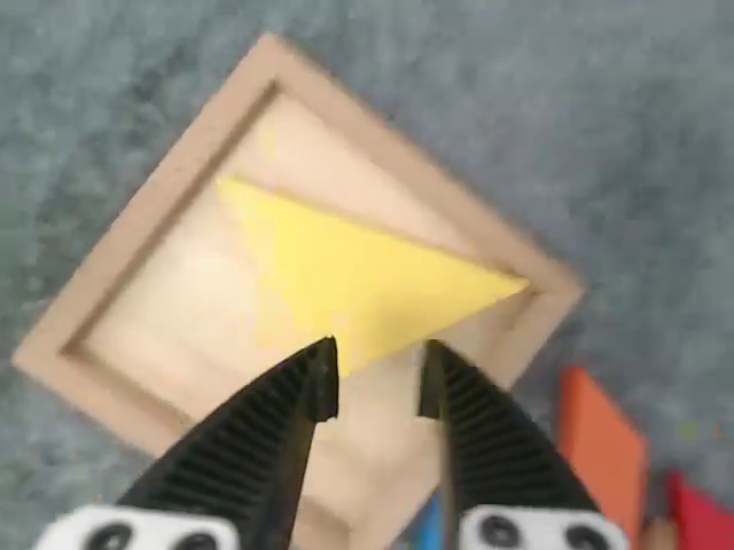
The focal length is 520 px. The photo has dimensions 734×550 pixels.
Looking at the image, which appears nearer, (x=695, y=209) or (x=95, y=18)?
(x=95, y=18)

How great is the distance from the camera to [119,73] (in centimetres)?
15.8

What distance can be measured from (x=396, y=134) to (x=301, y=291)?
5.7 centimetres

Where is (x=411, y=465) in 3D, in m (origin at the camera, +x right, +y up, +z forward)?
(0.011, -0.060, 0.163)

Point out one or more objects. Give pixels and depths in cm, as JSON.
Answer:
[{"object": "yellow triangle", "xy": [344, 287], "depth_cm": 16.3}, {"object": "square wooden tray", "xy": [154, 201], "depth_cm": 15.5}]

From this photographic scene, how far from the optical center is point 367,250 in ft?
0.533

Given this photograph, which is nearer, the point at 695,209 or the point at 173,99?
the point at 173,99

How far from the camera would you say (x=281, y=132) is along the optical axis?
162 millimetres

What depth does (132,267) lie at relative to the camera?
15.7 cm

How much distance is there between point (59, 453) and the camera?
16.0 cm

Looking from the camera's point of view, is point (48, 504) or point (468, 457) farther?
point (48, 504)

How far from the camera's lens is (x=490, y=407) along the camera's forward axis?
4.07 inches

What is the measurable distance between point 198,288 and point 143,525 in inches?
3.80

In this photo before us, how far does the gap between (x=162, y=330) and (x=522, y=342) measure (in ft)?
0.368

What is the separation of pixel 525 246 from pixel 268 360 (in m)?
0.089

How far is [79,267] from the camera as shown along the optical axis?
15.2cm

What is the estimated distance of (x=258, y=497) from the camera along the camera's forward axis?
3.17 inches

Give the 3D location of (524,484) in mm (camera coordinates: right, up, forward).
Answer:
(24, -34, 85)
